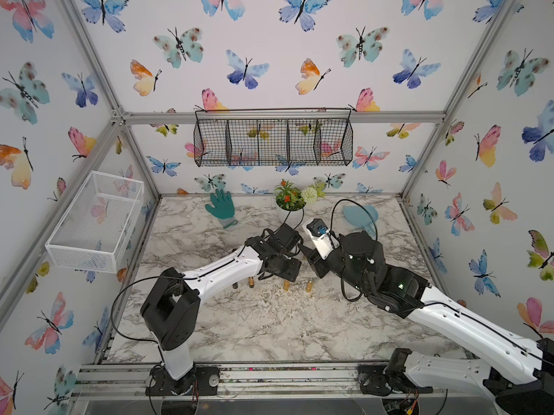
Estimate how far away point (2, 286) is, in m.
0.520
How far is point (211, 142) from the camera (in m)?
1.016
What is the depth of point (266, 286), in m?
0.943
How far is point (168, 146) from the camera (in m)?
1.064
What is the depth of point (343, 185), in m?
1.236
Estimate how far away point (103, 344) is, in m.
0.867
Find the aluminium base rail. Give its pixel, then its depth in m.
(92, 381), 0.763 m
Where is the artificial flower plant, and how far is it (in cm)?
(288, 196), 100.1 cm
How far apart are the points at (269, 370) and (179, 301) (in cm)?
48.1
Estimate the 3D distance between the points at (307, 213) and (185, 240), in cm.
53.5
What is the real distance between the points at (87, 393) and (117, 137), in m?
0.839
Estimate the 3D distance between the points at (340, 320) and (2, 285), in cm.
86.9
